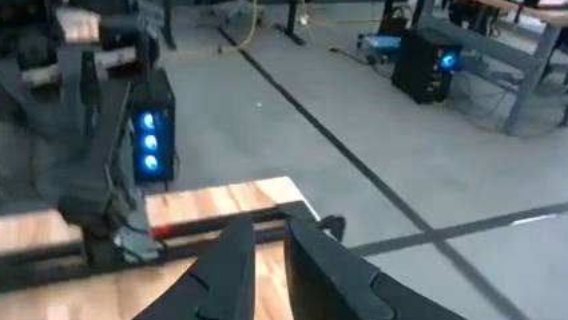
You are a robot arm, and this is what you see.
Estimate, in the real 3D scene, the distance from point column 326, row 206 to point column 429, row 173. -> About 30.6 in.
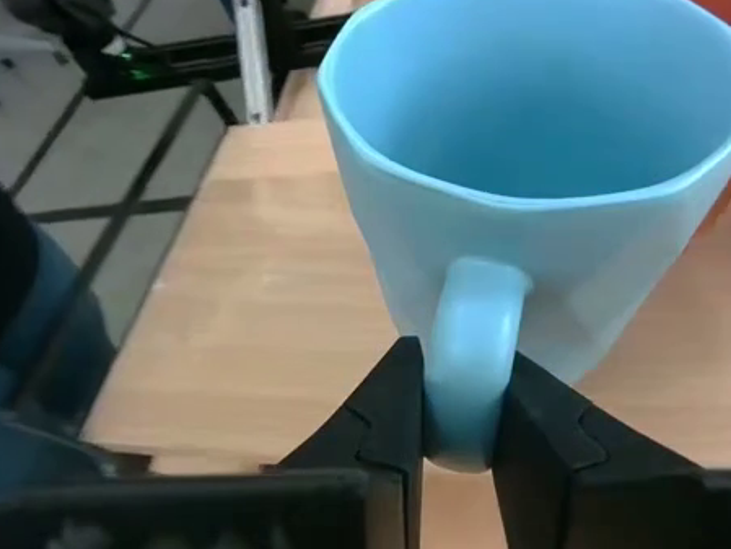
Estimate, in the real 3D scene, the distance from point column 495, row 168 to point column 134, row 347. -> About 7.3 in.
